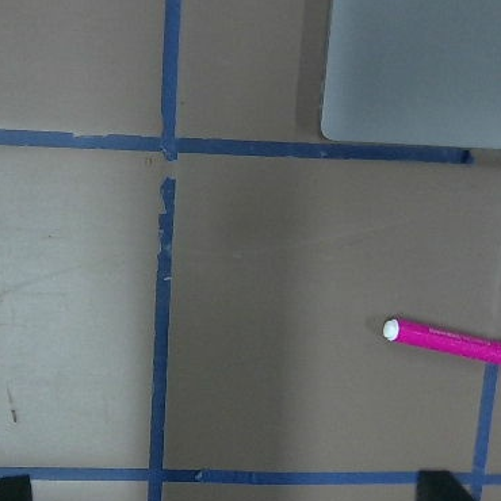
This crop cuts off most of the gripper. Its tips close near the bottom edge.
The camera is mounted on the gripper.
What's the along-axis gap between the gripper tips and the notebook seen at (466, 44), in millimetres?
260
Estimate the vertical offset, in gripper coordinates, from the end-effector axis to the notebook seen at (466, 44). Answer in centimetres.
up: 17.1
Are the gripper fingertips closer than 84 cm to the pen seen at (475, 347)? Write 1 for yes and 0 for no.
1
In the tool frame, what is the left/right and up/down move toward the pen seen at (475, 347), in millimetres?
right: 202 / down: 33
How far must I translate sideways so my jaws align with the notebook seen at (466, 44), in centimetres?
right: 17.7
